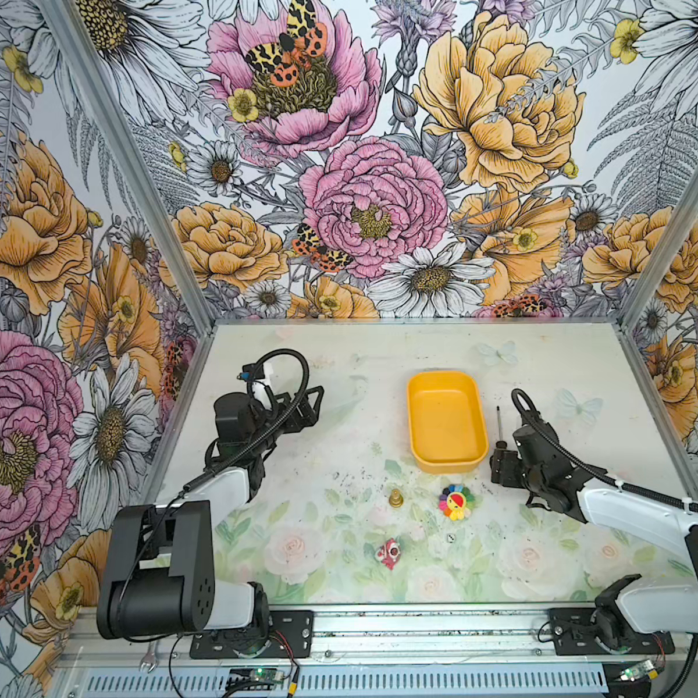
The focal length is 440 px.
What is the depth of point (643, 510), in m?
0.54
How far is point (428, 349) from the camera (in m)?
1.18
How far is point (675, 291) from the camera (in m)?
1.07
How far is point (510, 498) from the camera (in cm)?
91.3
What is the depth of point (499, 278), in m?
1.17
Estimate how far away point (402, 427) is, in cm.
102.1
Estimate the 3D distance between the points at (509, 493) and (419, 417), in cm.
25.3
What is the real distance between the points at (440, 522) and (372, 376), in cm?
39.3
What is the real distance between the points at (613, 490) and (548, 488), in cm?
11.2
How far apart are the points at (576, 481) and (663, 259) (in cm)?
73.5
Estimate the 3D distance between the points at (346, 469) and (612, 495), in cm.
54.3
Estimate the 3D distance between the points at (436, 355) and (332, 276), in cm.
34.5
